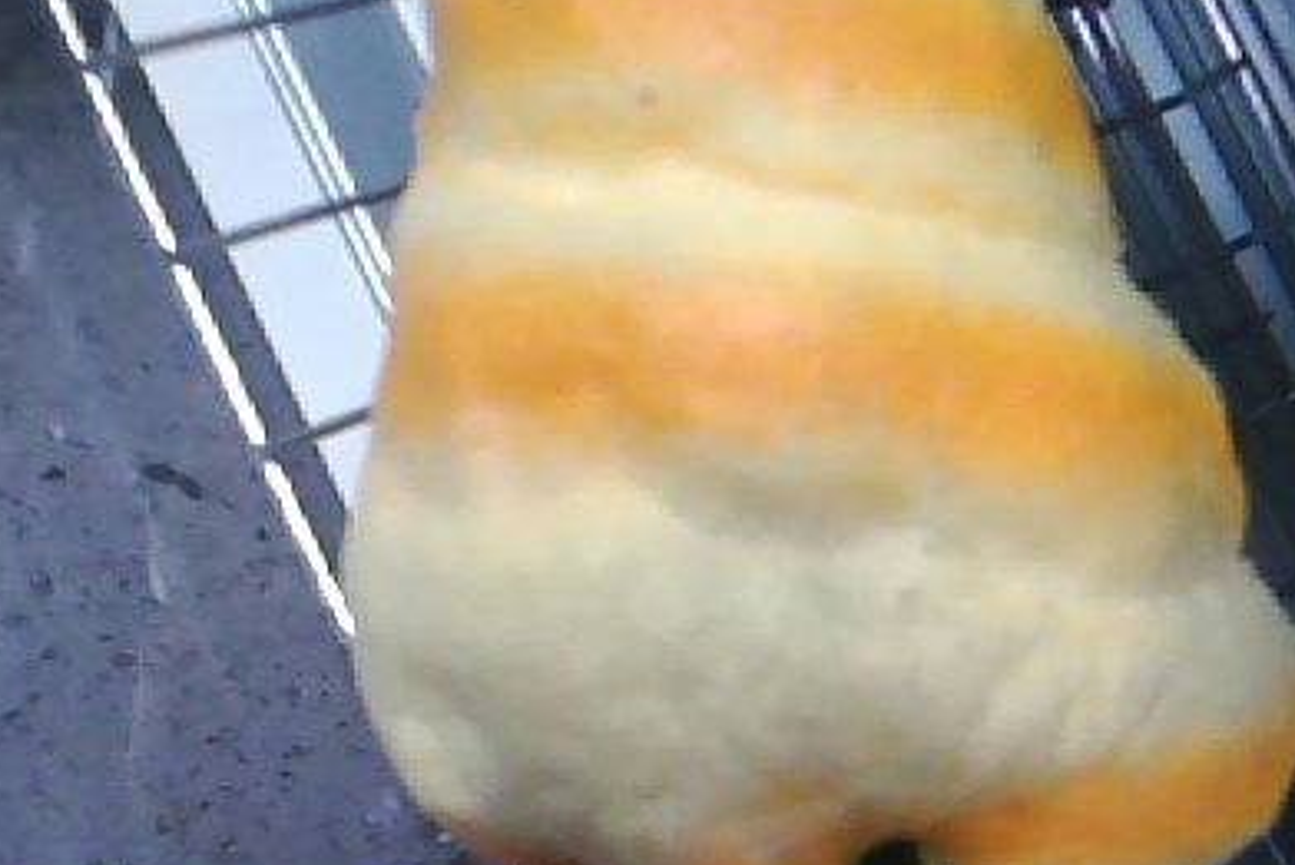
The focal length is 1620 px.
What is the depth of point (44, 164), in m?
0.246
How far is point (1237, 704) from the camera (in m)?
0.116
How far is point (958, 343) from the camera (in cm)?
10.6
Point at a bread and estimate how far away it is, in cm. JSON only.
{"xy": [803, 508], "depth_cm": 10.4}
